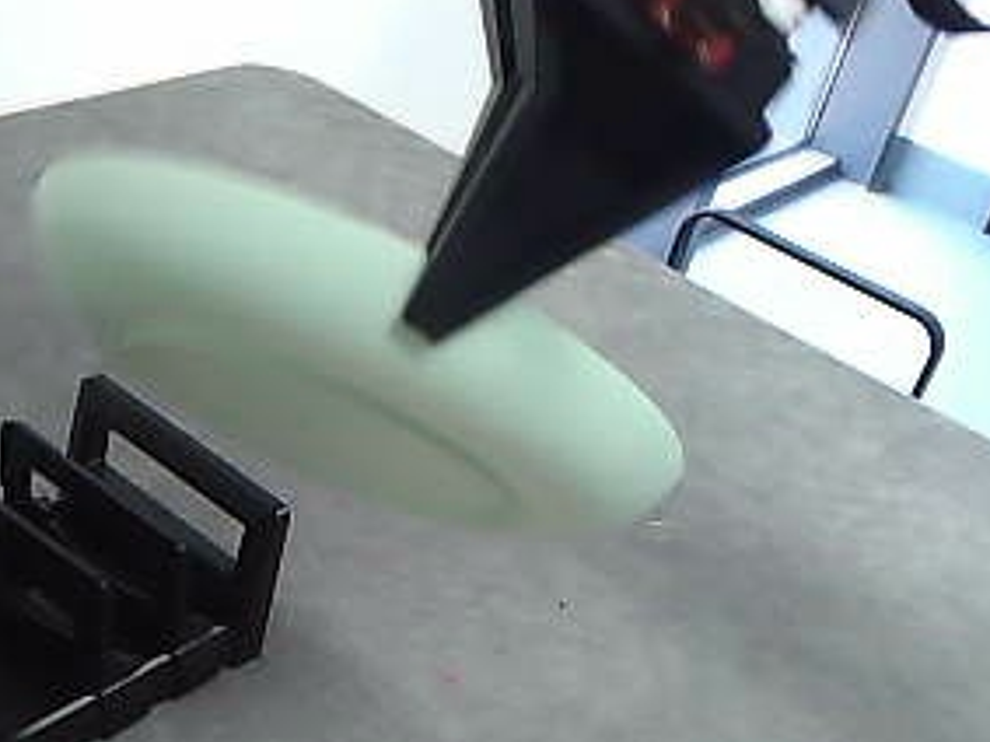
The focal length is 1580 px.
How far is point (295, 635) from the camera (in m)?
0.709
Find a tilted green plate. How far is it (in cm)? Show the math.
Position in the image: (355, 344)
Edge pixels: (34, 230), (674, 486)
Span in pixels = √((674 − 34)² + (486 − 230)²) = 689 px
True span ≈ 19.3 cm
Depth = focal length × true span / span in pixels = 1580 × 19.3 / 689 = 44.3 cm
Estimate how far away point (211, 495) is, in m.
0.660
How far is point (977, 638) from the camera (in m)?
0.826
